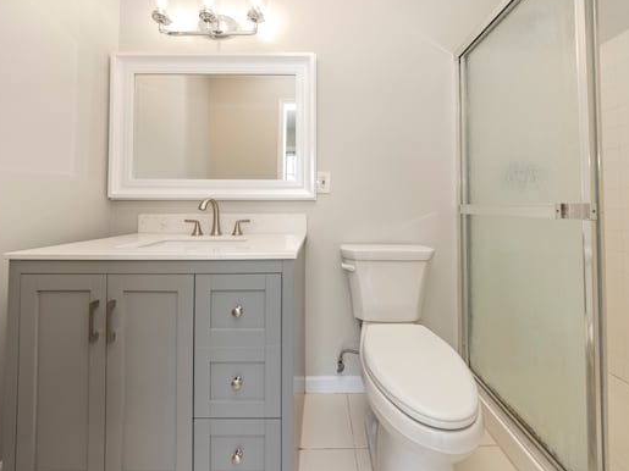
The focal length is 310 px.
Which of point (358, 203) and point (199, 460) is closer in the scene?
point (199, 460)

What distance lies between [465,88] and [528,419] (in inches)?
56.7

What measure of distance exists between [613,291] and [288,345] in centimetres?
180

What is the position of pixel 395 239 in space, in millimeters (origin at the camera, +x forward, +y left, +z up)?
(1542, -406, -19)

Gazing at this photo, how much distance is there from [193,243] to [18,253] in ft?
1.81

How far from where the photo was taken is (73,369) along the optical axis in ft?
2.77

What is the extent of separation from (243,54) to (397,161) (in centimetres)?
93

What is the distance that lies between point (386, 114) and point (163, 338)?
1.38 meters

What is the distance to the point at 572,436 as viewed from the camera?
0.91m

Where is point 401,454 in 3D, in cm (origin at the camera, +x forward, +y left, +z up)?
(89, -25, -62)

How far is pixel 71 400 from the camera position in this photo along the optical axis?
33.3 inches

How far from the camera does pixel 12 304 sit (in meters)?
0.84

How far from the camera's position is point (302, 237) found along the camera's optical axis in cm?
140

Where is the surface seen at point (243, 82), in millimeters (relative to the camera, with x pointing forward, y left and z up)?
(1496, 353, 765)

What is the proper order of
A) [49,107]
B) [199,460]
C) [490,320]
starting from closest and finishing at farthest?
[199,460] → [49,107] → [490,320]

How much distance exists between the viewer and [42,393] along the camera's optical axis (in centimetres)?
85

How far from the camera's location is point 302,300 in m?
1.27

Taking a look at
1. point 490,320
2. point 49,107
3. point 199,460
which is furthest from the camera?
point 490,320

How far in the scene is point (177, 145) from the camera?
1.52m

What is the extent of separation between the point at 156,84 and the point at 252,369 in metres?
1.44

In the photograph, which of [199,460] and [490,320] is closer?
[199,460]

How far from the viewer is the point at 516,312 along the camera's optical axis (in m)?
1.19

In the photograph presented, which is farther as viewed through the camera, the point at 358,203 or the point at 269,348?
the point at 358,203
